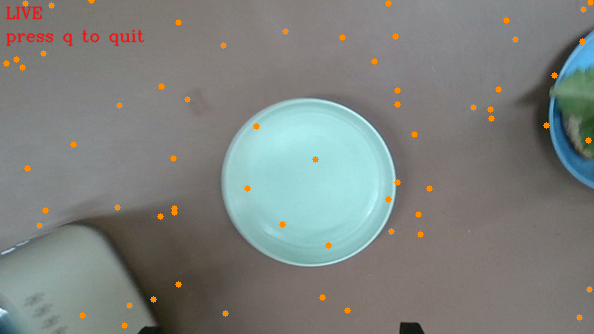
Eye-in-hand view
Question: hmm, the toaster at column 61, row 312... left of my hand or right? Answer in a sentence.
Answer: I'm going with left.

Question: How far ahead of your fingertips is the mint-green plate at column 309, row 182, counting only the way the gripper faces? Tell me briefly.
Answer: 12.3in in the pointing direction.

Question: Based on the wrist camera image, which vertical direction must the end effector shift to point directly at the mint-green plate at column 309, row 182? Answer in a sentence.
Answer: Nudge it up.

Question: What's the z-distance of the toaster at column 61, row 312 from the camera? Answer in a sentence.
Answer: The camera is 15.3in from the toaster at column 61, row 312.

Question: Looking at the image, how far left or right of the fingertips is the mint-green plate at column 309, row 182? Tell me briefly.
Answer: About 0.4in to the right.

